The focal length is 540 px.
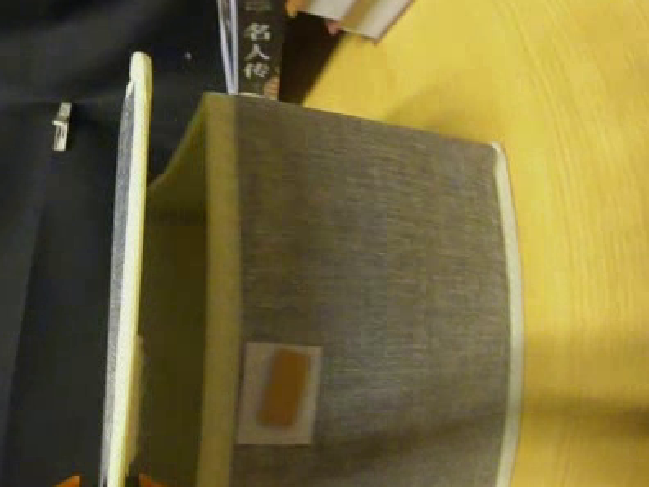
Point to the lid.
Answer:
(125,305)

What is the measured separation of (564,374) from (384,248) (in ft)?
0.407

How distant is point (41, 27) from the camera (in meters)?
0.787

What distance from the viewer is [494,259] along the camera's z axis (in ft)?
0.885

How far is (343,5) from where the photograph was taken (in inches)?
13.71

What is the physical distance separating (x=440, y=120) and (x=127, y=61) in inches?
30.22

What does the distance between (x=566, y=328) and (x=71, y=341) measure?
86.0 cm

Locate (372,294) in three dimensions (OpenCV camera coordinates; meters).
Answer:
(0.021, 0.023, 0.222)

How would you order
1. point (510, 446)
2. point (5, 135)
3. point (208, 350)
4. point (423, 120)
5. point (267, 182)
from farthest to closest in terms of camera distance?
point (5, 135) > point (423, 120) > point (510, 446) > point (267, 182) > point (208, 350)

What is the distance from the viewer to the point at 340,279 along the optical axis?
0.704 feet

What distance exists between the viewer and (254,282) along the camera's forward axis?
19.4 cm

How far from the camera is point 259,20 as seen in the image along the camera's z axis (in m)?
0.361

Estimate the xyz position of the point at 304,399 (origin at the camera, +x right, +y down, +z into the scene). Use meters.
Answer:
(-0.005, 0.066, 0.195)

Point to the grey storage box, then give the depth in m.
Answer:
[361,373], 0.211 m

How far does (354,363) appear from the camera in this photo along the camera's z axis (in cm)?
21.0

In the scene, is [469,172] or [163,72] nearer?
[469,172]

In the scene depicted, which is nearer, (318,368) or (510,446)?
(318,368)

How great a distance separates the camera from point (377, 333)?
0.719 feet

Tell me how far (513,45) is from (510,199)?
10.0cm
